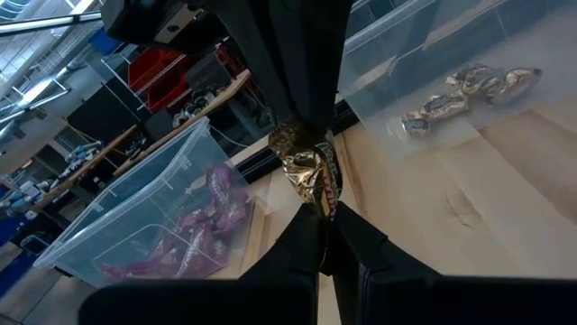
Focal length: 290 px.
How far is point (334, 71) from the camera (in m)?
0.102
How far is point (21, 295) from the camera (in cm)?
387.4
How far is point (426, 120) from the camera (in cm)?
29.4
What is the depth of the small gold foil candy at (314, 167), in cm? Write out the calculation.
Physical span ~ 3.1 cm
Edges: (288, 121), (336, 204)
Span in the image = sqrt((336 - 288)**2 + (204 - 121)**2) = 96 px
Depth = focal length * physical span / span in the image = 290 * 3.1 / 96 = 9.4 cm
